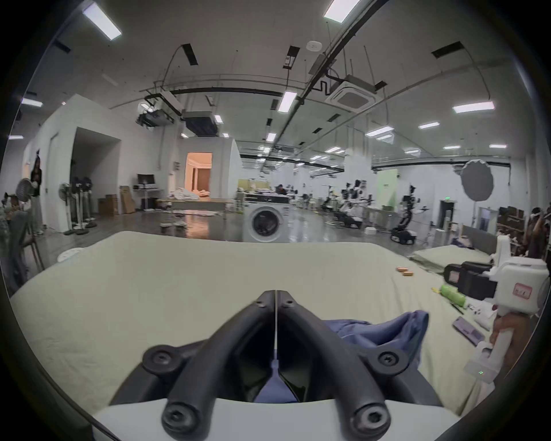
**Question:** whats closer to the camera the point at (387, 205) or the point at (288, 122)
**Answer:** point at (387, 205)

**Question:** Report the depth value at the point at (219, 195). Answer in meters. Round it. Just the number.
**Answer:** 6.5

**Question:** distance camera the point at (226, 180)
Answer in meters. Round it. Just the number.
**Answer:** 6.5

